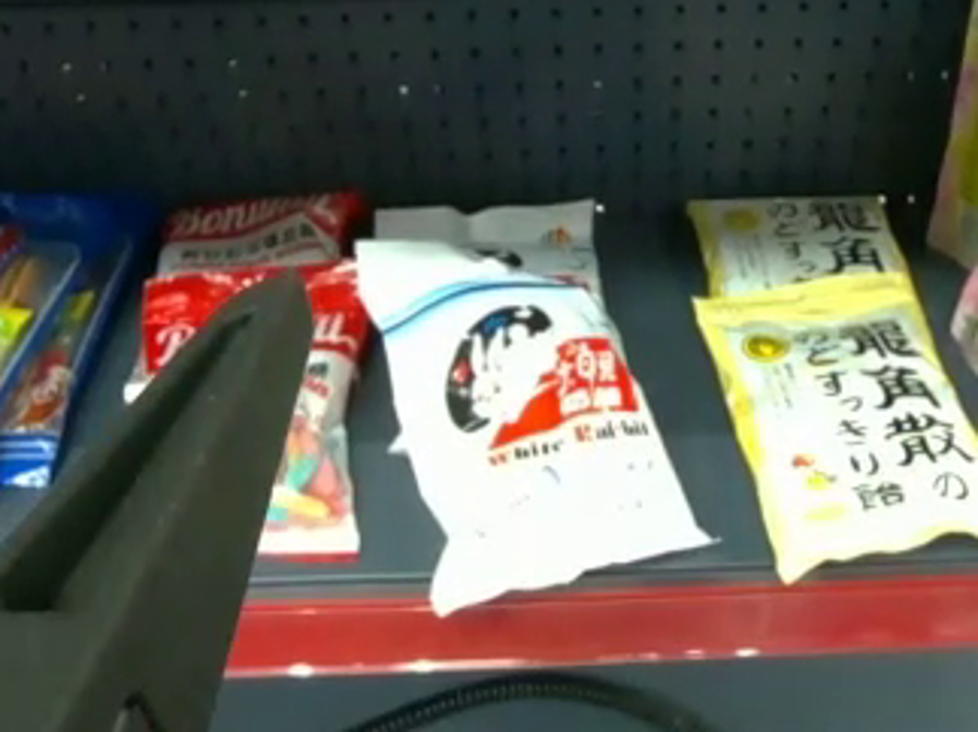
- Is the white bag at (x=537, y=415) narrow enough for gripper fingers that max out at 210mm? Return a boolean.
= True
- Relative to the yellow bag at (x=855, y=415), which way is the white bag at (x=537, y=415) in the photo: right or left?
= left
